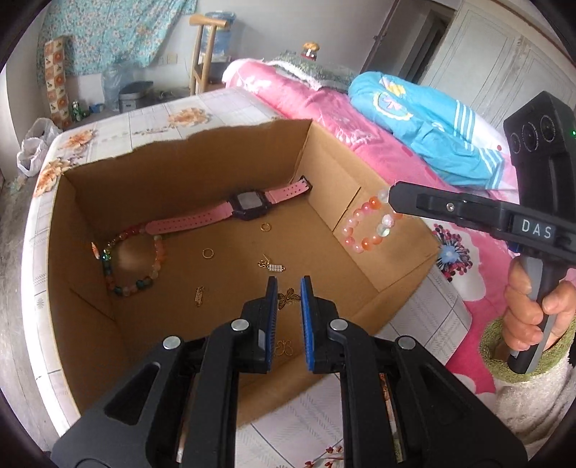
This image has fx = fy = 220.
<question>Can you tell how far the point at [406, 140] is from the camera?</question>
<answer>Approximately 55.1 cm.</answer>
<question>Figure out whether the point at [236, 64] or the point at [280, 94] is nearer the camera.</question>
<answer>The point at [280, 94] sits closer.</answer>
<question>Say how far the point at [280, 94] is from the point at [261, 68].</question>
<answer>Straight line: 21.1 cm.</answer>
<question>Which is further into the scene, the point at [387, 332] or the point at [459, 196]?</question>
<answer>I'd go with the point at [387, 332].</answer>
